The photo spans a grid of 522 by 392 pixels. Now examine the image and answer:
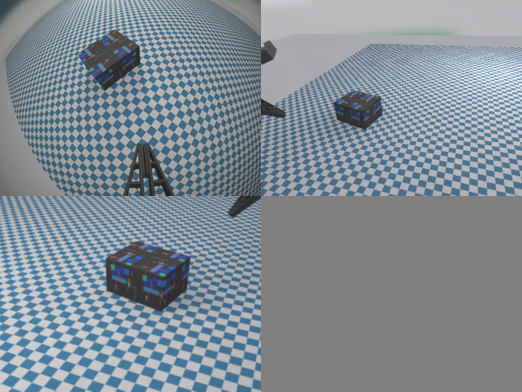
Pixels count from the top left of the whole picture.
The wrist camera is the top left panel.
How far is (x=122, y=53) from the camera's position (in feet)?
0.654

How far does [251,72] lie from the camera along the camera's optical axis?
223 mm

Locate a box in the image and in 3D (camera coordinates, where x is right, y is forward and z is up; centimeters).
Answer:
(110, 58), at (-3.6, 19.8, 7.2)

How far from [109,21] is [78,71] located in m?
0.217

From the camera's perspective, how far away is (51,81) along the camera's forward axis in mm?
270

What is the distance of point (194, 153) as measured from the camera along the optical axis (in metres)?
0.184

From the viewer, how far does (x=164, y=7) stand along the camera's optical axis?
0.345 metres

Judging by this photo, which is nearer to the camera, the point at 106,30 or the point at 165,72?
the point at 165,72

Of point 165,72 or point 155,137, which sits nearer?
point 155,137

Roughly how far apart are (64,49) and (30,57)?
0.704 ft

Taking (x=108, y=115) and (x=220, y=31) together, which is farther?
(x=220, y=31)

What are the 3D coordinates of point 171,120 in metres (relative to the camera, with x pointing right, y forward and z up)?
(0.080, 0.211, -0.043)

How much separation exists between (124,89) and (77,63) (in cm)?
15.5

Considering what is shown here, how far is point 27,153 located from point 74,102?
157.2 cm

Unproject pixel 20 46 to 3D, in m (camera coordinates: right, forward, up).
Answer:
(-0.654, 0.399, 0.303)

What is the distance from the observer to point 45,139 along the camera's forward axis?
0.219 meters

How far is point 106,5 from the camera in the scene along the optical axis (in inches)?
15.08

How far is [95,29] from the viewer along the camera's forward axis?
0.321 metres
